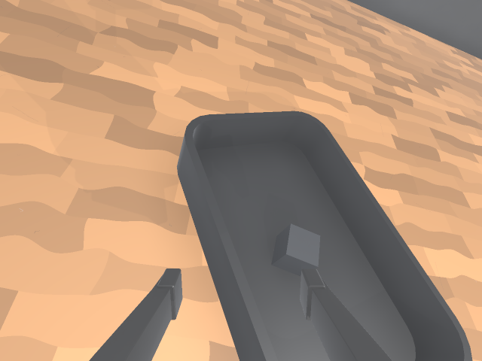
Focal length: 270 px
Right or left: which way to slide the gripper toward the tray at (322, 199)? Answer in a sentence. From the hand's current position, the tray is to the right.
Determine whether the gripper is lined up with the spot at (256, 228) to a tolerance of 3 cm. True or false? true
Gripper needs to go left or right to reach the spot at (190, 232)? Answer in a sentence. The side of the gripper that the spot at (190, 232) is on is the left.
How far in front of the tool tip does the tray sit along the tool axis, ignoring sideways offset? Answer in a sentence. Moving straight along its axis, the tool tip reaches the level of the tray after 13 cm.
